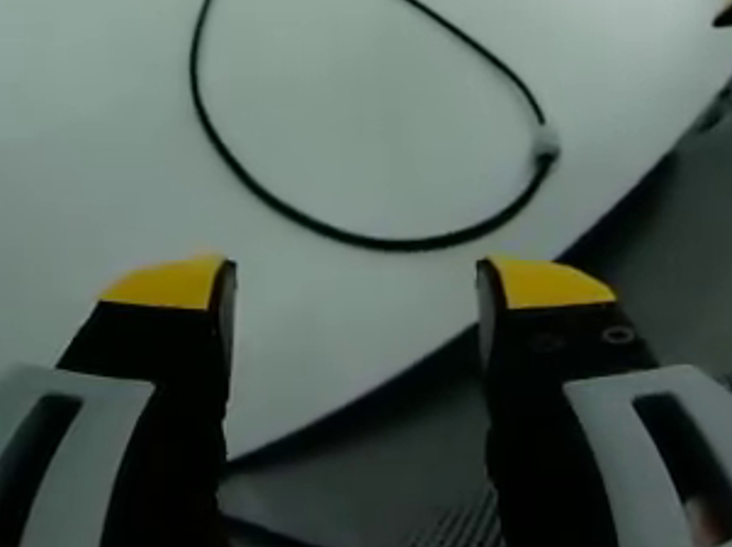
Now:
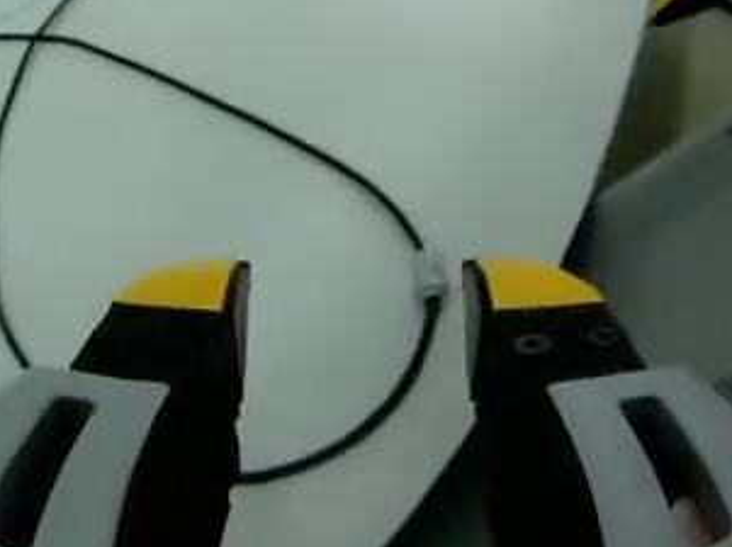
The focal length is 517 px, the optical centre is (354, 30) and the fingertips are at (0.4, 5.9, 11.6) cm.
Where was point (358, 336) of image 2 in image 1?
[473, 171]
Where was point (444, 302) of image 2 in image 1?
[555, 161]
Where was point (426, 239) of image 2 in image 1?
[549, 118]
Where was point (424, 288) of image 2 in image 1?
[541, 147]
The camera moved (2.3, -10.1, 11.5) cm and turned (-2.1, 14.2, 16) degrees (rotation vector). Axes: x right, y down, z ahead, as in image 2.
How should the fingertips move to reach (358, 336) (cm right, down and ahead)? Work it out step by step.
Same point in image 1: (473, 171)
Lens distortion: too large to triangulate
Depth ~ 25.7 cm
Right of the camera ~ 0.2 cm
Down from the camera ~ 17.5 cm
From the fingertips = (right, down, depth) - fingertips = (0.2, 17.5, 25.7) - (0.4, 5.9, 11.6) = (-0.2, 11.6, 14.1) cm
If I closed now, would that point be between the fingertips? no
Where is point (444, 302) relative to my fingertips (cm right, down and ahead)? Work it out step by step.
Same point in image 1: (555, 161)
Lens distortion: too large to triangulate
Depth ~ 27.5 cm
Right of the camera ~ 5.4 cm
Down from the camera ~ 16.3 cm
From the fingertips = (right, down, depth) - fingertips = (5.4, 16.3, 27.5) - (0.4, 5.9, 11.6) = (5.0, 10.4, 15.9) cm
If I closed now, would that point be between the fingertips? no
